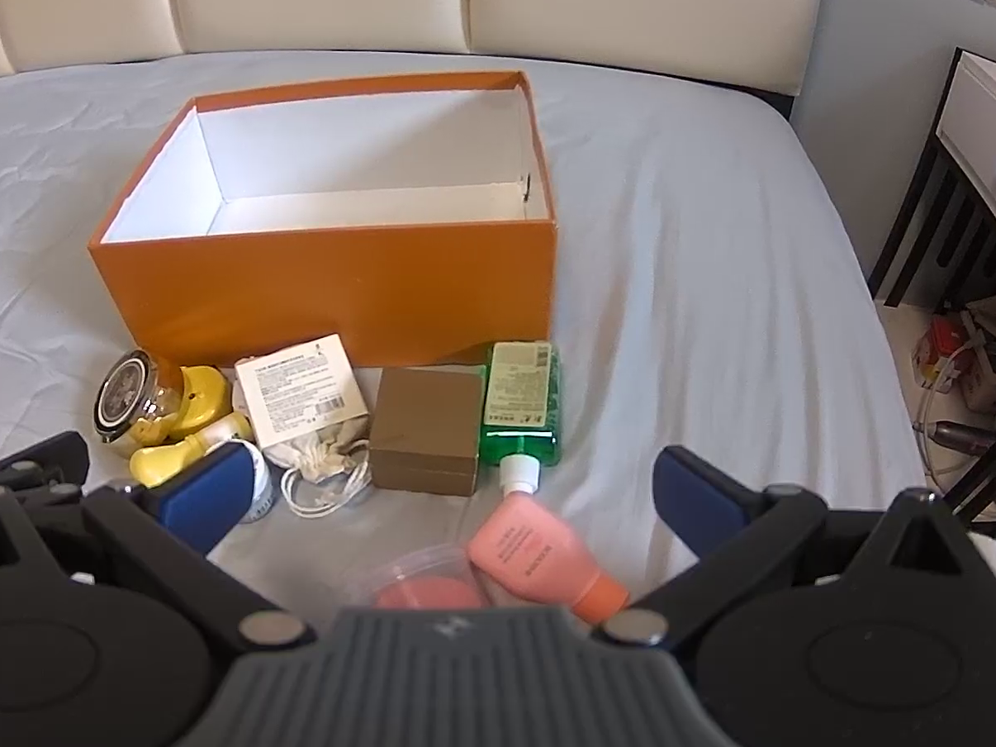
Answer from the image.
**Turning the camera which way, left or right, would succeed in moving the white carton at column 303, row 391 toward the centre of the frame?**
Left

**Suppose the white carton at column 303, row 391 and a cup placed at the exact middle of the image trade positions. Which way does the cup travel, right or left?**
Left

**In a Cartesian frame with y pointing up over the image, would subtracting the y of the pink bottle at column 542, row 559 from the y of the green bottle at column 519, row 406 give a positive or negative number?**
Positive

